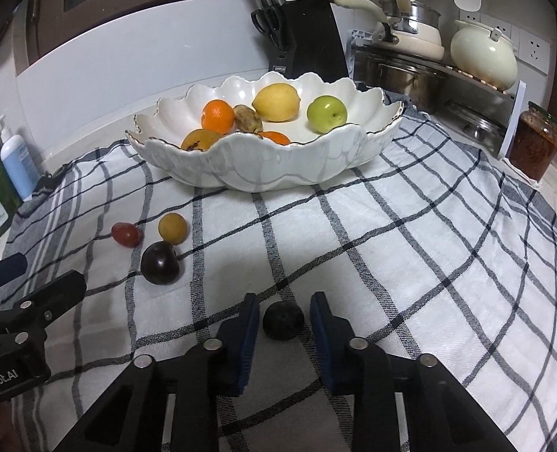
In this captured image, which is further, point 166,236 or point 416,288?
point 166,236

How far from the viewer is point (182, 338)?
11.4 centimetres

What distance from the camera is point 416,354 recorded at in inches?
3.90

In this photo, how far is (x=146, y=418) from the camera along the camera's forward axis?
0.041 meters

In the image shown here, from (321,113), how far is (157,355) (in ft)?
0.899

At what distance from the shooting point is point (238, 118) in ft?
0.888

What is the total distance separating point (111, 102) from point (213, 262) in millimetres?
414

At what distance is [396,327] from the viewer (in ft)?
0.370

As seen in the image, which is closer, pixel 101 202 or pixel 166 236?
pixel 166 236

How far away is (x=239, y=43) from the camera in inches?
14.70

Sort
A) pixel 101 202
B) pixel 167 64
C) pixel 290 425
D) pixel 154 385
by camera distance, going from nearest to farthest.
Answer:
pixel 154 385 → pixel 290 425 → pixel 101 202 → pixel 167 64

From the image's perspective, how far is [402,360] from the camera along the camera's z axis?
6.6cm

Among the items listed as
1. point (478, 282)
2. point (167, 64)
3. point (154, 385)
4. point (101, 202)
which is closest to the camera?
point (154, 385)

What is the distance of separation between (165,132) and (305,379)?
0.924 ft

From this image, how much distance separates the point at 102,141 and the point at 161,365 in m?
0.455

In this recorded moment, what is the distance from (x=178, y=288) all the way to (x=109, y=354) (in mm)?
66

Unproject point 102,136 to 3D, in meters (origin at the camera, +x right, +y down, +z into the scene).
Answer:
(-0.336, -0.175, 0.334)

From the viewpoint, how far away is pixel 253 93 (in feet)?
1.064

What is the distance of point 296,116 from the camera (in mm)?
311

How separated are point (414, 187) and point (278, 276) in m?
0.165

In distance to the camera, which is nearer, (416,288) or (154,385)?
(154,385)

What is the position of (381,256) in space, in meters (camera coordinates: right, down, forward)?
(0.070, 0.020, 0.150)

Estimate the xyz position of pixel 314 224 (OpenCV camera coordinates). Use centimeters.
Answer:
(2.6, -0.1, 17.3)
